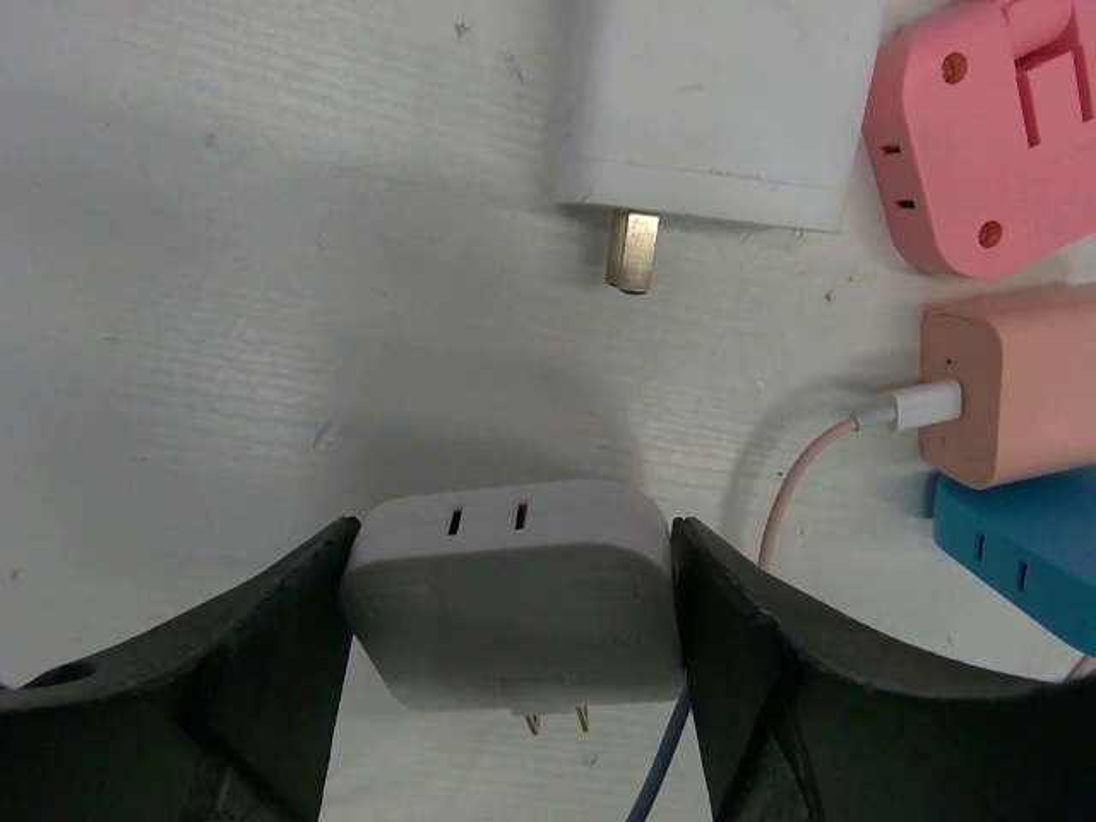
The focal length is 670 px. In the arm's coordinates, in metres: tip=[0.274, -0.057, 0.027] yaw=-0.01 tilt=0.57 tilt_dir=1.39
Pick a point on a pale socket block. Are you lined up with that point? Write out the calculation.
Pale socket block: at (504, 591)
Spot straight below the gripper: (522, 526)
Offset right in the image ≈ -0.005 m
Offset up in the image ≈ 0.003 m
Image right, in the arm's axes = (cos(yaw), sin(yaw)) = (cos(-0.01), sin(-0.01)) = (1.000, -0.010)
Image up, in the arm's axes = (-sin(yaw), cos(yaw)) = (0.010, 1.000)
Move = offset right × image right + offset up × image up = -0.005 × (1.000, -0.010) + 0.003 × (0.010, 1.000) = (-0.005, 0.003) m
Goal = tip + move = (0.274, -0.057) + (-0.005, 0.003) = (0.269, -0.054) m
Distance to move = √((-0.005)² + 0.003²) = 0.006 m
Lined up (within 0.02 m)? 0.006 < 0.02, so yes
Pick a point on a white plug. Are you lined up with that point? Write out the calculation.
White plug: at (711, 103)
Spot straight below the gripper: (522, 526)
Offset right in the image ≈ 0.032 m
Offset up in the image ≈ 0.085 m
Image right, in the arm's axes = (cos(yaw), sin(yaw)) = (cos(-0.01), sin(-0.01)) = (1.000, -0.010)
Image up, in the arm's axes = (-sin(yaw), cos(yaw)) = (0.010, 1.000)
Move = offset right × image right + offset up × image up = 0.032 × (1.000, -0.010) + 0.085 × (0.010, 1.000) = (0.033, 0.085) m
Goal = tip + move = (0.274, -0.057) + (0.033, 0.085) = (0.307, 0.028) m
Distance to move = √(0.033² + 0.085²) = 0.091 m
Lined up (within 0.02 m)? 0.091 ≥ 0.02, so no
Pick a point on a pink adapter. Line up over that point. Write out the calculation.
Pink adapter: at (985, 137)
Spot straight below the gripper: (522, 526)
Offset right in the image ≈ 0.098 m
Offset up in the image ≈ 0.083 m
Image right, in the arm's axes = (cos(yaw), sin(yaw)) = (cos(-0.01), sin(-0.01)) = (1.000, -0.010)
Image up, in the arm's axes = (-sin(yaw), cos(yaw)) = (0.010, 1.000)
Move = offset right × image right + offset up × image up = 0.098 × (1.000, -0.010) + 0.083 × (0.010, 1.000) = (0.099, 0.082) m
Goal = tip + move = (0.274, -0.057) + (0.099, 0.082) = (0.373, 0.025) m
Distance to move = √(0.099² + 0.082²) = 0.129 m
Already lined up (within 0.02 m)? 0.129 ≥ 0.02, so no
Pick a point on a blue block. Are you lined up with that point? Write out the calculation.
Blue block: at (1019, 542)
Spot straight below the gripper: (522, 526)
Offset right in the image ≈ 0.108 m
Offset up in the image ≈ -0.001 m
Image right, in the arm's axes = (cos(yaw), sin(yaw)) = (cos(-0.01), sin(-0.01)) = (1.000, -0.010)
Image up, in the arm's axes = (-sin(yaw), cos(yaw)) = (0.010, 1.000)
Move = offset right × image right + offset up × image up = 0.108 × (1.000, -0.010) + (-0.001) × (0.010, 1.000) = (0.108, -0.002) m
Goal = tip + move = (0.274, -0.057) + (0.108, -0.002) = (0.382, -0.059) m
Distance to move = √(0.108² + (-0.002)²) = 0.108 m
Lined up (within 0.02 m)? 0.108 ≥ 0.02, so no
